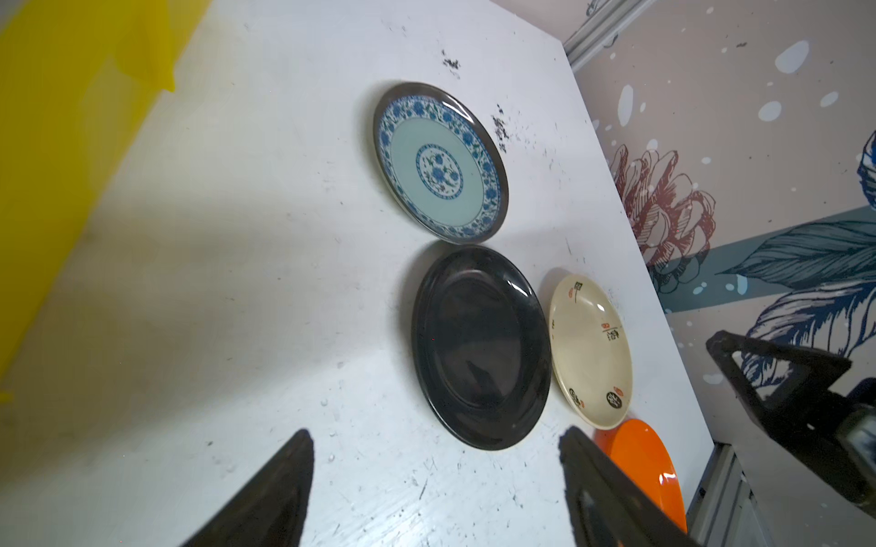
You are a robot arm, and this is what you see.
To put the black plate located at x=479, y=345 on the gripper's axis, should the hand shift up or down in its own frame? down
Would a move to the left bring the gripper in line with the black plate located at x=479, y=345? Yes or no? no
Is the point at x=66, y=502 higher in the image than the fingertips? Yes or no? no
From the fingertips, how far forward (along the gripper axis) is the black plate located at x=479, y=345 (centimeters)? ~14.1 cm
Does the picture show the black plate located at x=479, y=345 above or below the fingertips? above
